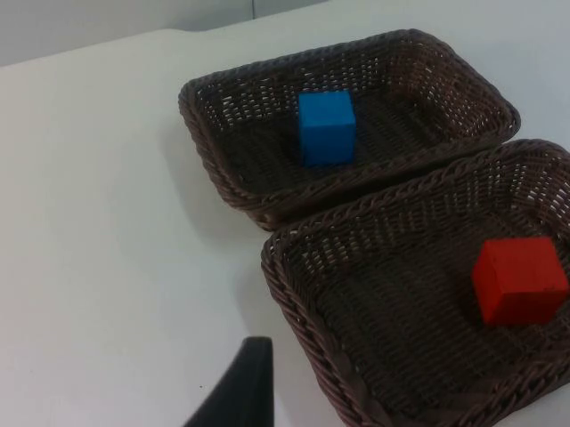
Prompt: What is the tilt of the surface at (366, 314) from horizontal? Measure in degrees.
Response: 1

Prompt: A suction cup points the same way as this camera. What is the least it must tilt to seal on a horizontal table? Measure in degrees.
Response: 42

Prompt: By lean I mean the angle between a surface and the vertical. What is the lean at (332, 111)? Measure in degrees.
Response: 89

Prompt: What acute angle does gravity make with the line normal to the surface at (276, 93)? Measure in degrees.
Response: 73

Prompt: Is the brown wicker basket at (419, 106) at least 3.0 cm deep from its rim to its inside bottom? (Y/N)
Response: Y.

